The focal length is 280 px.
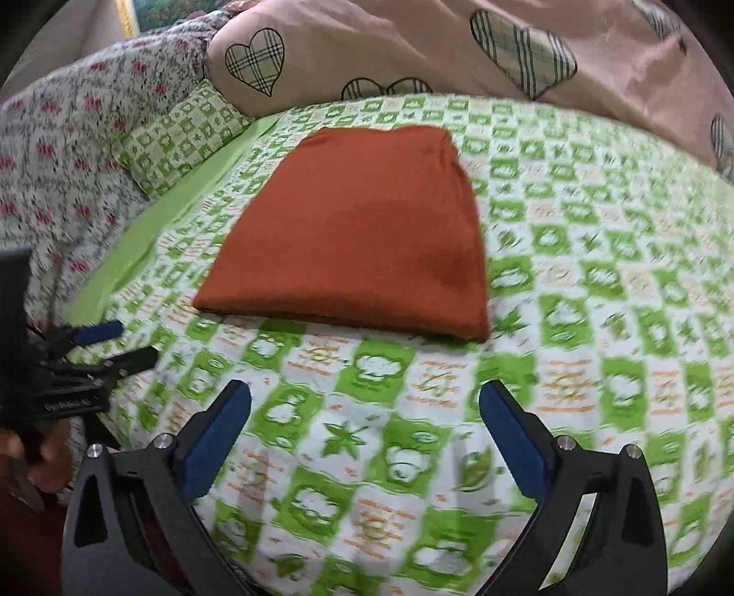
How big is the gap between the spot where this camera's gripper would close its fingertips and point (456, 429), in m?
0.059

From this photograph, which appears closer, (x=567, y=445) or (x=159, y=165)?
(x=567, y=445)

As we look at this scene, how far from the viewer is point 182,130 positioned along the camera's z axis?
0.486 metres

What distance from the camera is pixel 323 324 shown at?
20.1 centimetres

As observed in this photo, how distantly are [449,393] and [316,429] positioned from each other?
0.080m

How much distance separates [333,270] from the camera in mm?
193

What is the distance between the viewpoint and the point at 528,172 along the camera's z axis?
0.276 meters

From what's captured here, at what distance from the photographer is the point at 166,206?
442 millimetres

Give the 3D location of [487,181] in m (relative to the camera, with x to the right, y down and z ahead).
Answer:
(0.144, -0.145, 0.288)

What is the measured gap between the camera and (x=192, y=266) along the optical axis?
288 millimetres

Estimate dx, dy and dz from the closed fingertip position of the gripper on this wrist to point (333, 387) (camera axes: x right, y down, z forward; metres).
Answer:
(-0.020, 0.014, 0.040)

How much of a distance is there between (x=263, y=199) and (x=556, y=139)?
40.2cm

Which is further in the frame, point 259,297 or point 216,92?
point 216,92

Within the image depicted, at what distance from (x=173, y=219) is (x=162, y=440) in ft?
1.510

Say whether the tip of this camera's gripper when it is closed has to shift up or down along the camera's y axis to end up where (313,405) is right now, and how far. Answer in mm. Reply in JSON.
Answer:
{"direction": "down", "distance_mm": 25}

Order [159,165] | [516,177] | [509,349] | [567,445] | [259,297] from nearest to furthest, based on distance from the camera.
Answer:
[567,445], [509,349], [259,297], [516,177], [159,165]

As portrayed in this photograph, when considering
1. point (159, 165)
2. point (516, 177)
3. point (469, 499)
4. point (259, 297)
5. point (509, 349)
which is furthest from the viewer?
point (159, 165)

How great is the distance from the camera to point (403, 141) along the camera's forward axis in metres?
0.286

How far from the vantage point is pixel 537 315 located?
0.161 meters

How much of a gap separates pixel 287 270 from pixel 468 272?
0.411ft

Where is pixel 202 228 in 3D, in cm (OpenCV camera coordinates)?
(-22.9, -10.8, 34.4)

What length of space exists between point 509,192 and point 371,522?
1.057 ft

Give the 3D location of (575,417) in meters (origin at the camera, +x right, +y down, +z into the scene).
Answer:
(0.110, 0.059, 0.108)

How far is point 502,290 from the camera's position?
0.191 m

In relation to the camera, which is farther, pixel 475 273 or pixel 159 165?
pixel 159 165

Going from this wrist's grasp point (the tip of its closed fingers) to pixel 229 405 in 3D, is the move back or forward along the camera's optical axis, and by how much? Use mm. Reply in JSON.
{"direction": "back", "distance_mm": 42}

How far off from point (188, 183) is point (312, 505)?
2.063 feet
